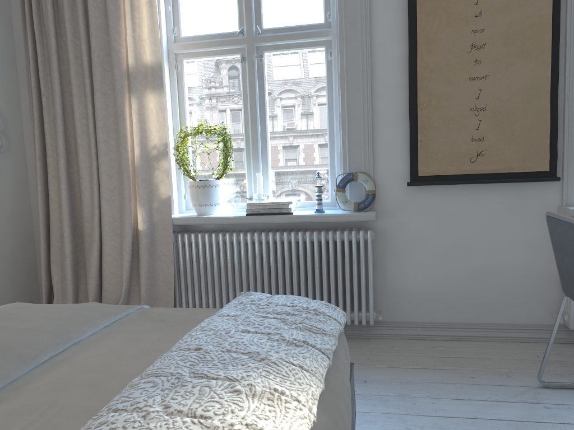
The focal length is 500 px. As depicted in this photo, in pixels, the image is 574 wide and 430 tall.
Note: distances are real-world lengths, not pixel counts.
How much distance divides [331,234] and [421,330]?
77cm

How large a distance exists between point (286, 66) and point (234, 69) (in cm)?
33

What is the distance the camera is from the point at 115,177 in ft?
9.54

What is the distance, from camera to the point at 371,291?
2.79m

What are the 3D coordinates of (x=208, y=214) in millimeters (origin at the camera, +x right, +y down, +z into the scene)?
(-473, -57, 3005)

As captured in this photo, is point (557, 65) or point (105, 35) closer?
point (557, 65)

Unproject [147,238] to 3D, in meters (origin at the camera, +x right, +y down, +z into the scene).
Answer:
(-0.81, 0.09, 2.89)

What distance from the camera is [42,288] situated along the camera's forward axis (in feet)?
9.72

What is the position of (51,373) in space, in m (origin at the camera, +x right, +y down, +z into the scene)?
(-0.56, 0.36, 1.19)

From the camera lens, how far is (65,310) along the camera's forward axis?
5.33 feet

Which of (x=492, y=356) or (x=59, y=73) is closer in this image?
(x=492, y=356)

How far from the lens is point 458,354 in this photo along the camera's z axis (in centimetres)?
263

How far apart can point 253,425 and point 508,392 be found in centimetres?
173

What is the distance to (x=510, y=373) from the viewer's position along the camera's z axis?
93.2 inches

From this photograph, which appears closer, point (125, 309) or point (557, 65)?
point (125, 309)

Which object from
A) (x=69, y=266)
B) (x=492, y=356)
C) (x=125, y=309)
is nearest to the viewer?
(x=125, y=309)

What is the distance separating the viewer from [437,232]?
283cm

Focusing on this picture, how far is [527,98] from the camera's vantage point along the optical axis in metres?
2.62

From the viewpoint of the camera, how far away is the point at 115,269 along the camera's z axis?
2.94 m

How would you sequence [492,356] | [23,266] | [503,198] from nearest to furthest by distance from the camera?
[492,356] < [503,198] < [23,266]

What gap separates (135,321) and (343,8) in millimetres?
2059

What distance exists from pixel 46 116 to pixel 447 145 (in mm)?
2313

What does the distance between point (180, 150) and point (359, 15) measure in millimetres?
1289
